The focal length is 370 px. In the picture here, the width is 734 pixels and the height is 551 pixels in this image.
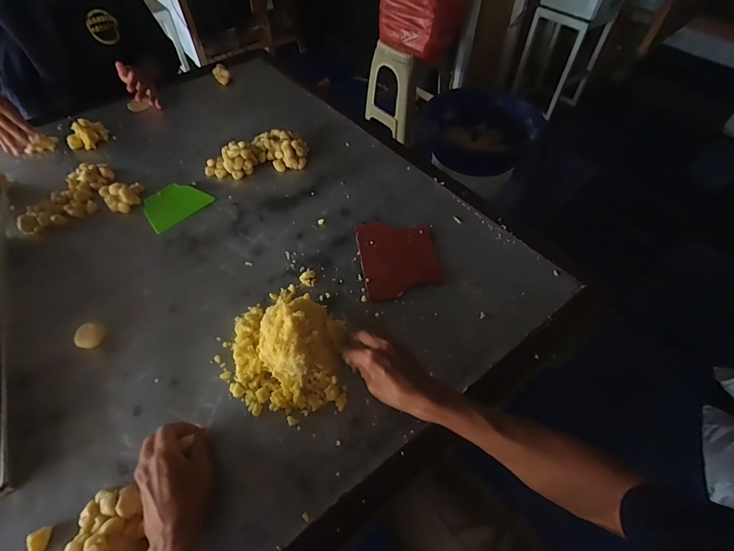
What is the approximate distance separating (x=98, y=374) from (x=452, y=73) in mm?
2171

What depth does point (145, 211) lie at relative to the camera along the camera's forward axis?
73.8 cm

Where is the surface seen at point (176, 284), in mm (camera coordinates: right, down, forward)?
(-323, 15, 630)

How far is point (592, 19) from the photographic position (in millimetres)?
1982

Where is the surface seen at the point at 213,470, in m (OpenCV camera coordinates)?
(-0.191, 0.242, 0.461)

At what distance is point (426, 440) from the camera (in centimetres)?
63.7

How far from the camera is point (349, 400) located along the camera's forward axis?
51.7cm

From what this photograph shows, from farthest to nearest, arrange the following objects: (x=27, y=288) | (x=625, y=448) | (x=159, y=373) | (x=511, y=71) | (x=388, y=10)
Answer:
(x=511, y=71)
(x=388, y=10)
(x=625, y=448)
(x=27, y=288)
(x=159, y=373)

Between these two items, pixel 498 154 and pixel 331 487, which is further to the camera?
pixel 498 154

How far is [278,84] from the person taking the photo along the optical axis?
40.57 inches

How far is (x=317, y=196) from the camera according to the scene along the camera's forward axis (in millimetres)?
770

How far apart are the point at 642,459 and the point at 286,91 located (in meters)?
1.356

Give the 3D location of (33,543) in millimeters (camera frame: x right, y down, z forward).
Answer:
(-369, 297, 410)

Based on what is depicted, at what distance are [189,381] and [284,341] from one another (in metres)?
0.159

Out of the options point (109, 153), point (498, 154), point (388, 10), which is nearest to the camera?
point (109, 153)

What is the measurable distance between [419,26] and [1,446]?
1889 millimetres

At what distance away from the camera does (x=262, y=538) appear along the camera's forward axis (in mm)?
428

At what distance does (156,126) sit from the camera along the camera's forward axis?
931 millimetres

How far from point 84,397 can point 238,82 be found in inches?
35.28

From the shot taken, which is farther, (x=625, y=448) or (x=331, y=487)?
(x=625, y=448)

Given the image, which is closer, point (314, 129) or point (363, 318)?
point (363, 318)

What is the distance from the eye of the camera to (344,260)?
0.668 metres

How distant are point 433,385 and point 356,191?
459 mm
